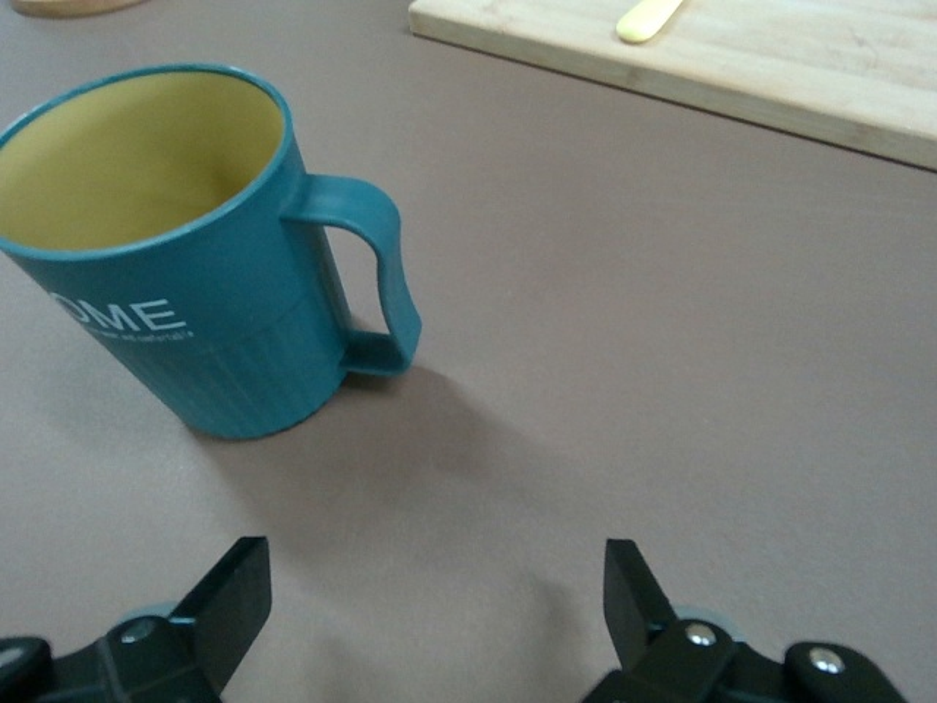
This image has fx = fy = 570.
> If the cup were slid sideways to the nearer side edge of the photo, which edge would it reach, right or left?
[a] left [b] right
a
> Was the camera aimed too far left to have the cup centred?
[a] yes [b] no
b
